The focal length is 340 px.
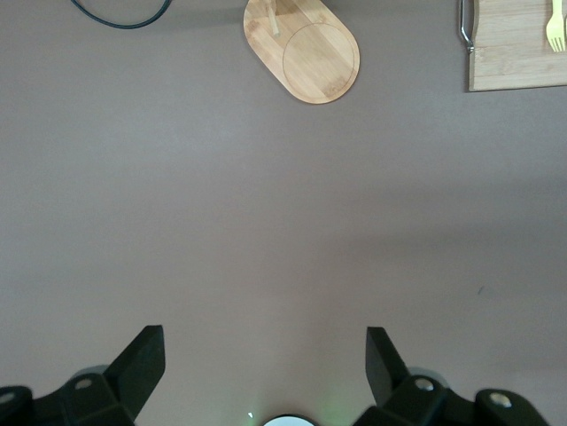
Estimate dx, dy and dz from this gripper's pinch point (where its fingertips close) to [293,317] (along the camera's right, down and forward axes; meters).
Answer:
(0.024, 0.132, 0.500)

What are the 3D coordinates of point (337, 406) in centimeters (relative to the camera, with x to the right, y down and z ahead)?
(10.3, 38.5, 69.4)

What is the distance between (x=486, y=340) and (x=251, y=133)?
0.594 meters

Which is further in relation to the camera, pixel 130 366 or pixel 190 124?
pixel 190 124

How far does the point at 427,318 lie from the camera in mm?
654

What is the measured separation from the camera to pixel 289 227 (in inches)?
24.97

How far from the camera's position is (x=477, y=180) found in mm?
606

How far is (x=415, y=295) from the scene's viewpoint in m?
0.647

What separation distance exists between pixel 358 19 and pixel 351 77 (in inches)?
3.76

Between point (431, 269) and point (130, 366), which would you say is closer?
point (130, 366)

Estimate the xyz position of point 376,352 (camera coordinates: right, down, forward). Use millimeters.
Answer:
(34, 52, 130)

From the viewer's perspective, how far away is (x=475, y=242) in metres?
0.625

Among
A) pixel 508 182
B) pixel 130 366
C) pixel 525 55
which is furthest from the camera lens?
pixel 508 182

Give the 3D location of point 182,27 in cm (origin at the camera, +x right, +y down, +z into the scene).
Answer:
(-17.8, -32.2, 58.0)

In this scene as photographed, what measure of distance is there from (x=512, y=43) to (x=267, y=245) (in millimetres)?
527

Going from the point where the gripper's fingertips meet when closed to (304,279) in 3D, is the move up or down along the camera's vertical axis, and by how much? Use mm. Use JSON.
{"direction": "down", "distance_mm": 55}

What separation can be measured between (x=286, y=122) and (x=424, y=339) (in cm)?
48.6

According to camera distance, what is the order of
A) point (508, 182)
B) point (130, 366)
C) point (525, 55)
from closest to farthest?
point (130, 366)
point (525, 55)
point (508, 182)

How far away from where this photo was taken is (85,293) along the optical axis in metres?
0.673

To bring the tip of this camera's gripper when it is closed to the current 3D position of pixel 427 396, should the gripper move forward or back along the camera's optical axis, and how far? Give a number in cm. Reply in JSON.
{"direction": "back", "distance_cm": 6.3}

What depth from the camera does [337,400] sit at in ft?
2.271

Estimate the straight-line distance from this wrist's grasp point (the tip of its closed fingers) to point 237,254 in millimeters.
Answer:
489

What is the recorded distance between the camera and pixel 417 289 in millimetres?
645

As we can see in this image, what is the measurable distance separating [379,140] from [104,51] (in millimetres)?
503

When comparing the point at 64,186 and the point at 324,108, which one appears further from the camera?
the point at 64,186

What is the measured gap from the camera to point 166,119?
60.8cm

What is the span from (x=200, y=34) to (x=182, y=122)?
0.152 meters
